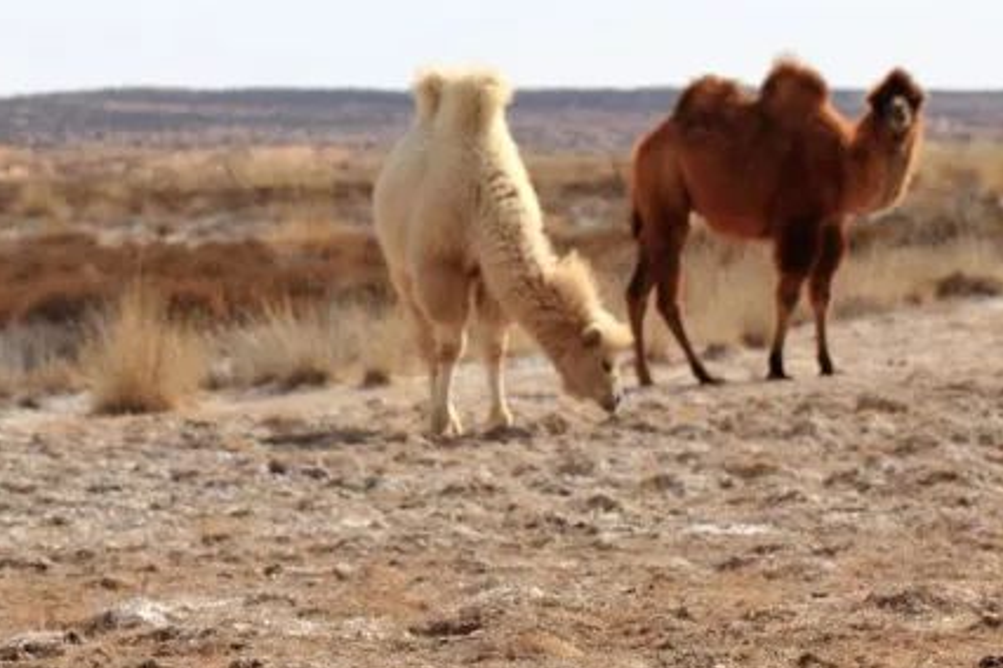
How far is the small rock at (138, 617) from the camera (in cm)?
1162.5
